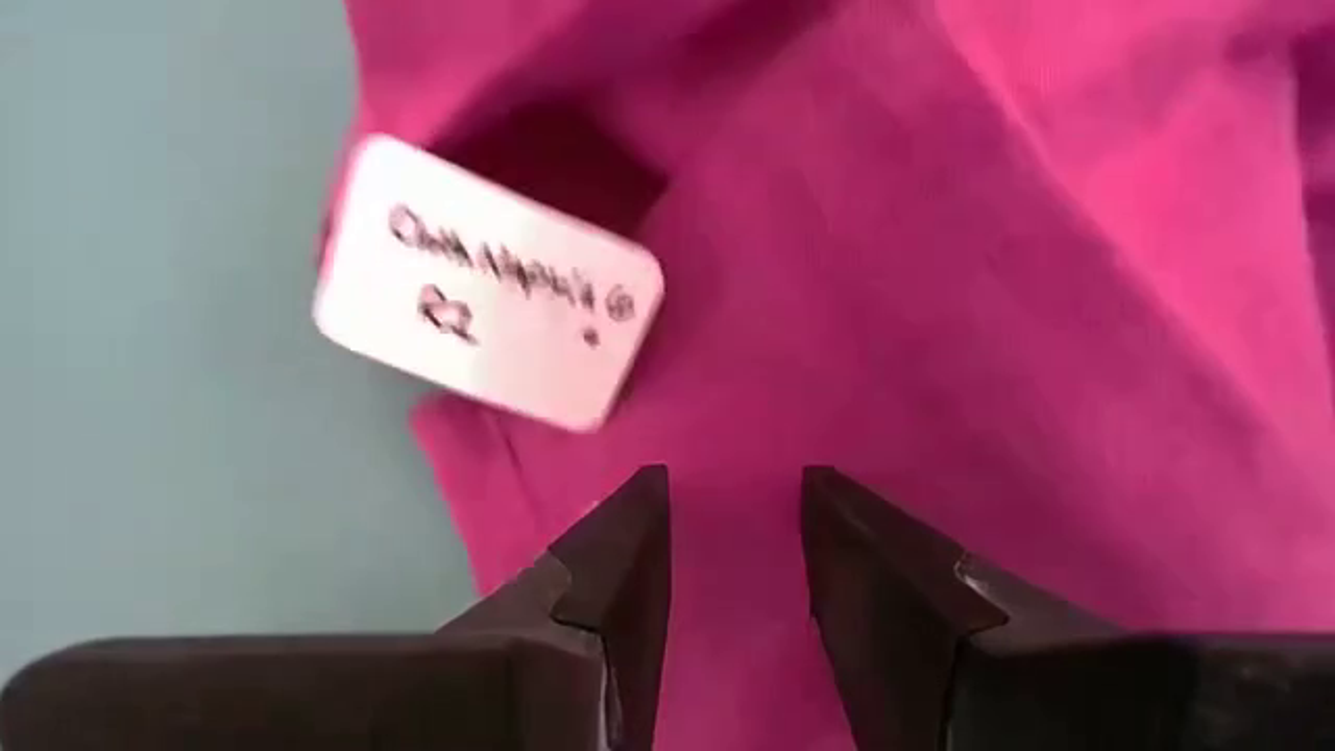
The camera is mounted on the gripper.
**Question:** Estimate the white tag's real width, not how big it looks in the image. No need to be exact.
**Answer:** I'd say 3 cm.

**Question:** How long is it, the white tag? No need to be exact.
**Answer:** I'd put the white tag at 5 cm.

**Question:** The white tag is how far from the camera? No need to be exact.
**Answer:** I'd estimate 11 cm.

